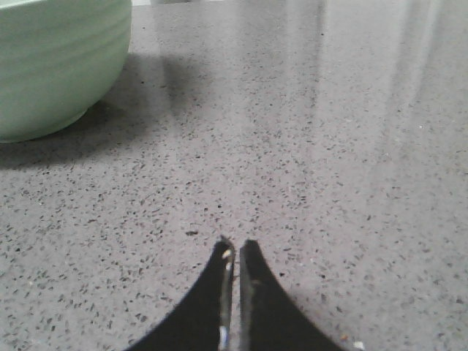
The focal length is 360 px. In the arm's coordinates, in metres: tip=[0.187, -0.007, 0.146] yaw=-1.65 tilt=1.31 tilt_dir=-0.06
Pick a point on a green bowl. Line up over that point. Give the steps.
Green bowl: at (51, 66)
Where the gripper would land: (247, 326)
Offset right in the image ≈ -0.098 m
Offset up in the image ≈ 0.121 m
Image right, in the arm's axes = (cos(yaw), sin(yaw)) = (cos(-1.65), sin(-1.65)) = (-0.079, -0.997)
Image up, in the arm's axes = (-sin(yaw), cos(yaw)) = (0.997, -0.079)
Move = offset right × image right + offset up × image up = -0.098 × (-0.079, -0.997) + 0.121 × (0.997, -0.079) = (0.128, 0.088) m
Target = tip + move = (0.187, -0.007) + (0.128, 0.088) = (0.315, 0.081) m
Distance to move = √(0.128² + 0.088²) = 0.155 m
Lined up before the move (within 0.02 m)? 0.155 ≥ 0.02, so no
